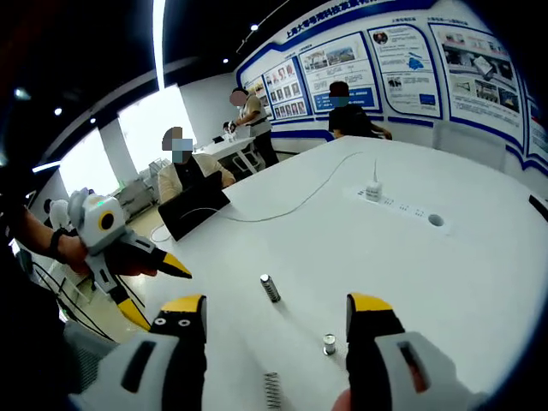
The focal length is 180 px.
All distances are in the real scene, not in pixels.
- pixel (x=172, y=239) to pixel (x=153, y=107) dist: 174.2 in.
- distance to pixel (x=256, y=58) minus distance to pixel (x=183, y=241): 90.0 in.
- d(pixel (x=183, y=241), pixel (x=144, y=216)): 152.5 in.
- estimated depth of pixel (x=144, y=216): 127.7 in.
